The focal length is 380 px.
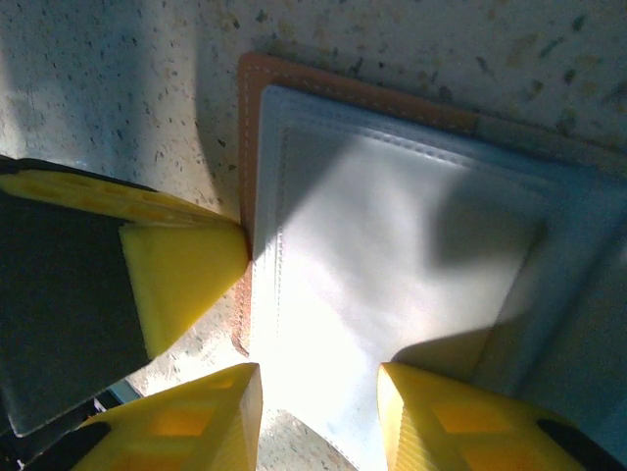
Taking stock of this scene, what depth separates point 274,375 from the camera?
0.126m

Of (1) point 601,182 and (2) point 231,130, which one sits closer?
(1) point 601,182

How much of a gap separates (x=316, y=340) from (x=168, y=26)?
100 mm

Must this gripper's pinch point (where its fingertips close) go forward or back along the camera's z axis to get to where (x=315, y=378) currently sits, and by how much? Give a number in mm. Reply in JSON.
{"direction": "forward", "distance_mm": 19}

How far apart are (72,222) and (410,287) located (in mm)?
71

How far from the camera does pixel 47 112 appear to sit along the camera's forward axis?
0.190 meters

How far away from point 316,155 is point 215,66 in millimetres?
46

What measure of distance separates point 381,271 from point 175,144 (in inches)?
3.41

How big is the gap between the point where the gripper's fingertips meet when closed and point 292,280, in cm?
2.7

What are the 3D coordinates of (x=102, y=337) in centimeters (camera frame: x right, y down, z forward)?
(-4.9, 2.3, 8.8)

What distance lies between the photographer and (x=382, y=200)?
0.249 feet

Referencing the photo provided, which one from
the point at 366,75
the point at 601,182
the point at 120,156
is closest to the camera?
the point at 601,182

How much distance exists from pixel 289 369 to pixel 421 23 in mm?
98

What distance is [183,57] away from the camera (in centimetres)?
11.1

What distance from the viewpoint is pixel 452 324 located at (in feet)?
0.250

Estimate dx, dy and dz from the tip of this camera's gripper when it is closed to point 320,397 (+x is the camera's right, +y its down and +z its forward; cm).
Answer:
(0.0, 1.3, 2.1)

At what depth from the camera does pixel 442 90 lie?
7.0cm

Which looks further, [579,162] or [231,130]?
[231,130]

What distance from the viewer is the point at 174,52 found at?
11.3cm

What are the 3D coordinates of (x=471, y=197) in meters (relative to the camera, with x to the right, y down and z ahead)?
(0.027, -0.007, 0.065)

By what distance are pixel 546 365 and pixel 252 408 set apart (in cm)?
5.8

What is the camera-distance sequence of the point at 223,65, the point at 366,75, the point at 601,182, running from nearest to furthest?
1. the point at 601,182
2. the point at 366,75
3. the point at 223,65

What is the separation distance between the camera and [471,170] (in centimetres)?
6.4

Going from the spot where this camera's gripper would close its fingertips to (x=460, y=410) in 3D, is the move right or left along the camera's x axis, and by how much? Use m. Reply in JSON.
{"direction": "right", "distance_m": 0.025}

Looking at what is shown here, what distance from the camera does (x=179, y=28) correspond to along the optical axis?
4.25 inches

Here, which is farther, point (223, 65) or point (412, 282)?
point (223, 65)

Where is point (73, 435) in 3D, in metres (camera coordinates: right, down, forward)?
(-0.039, 0.031, 0.061)
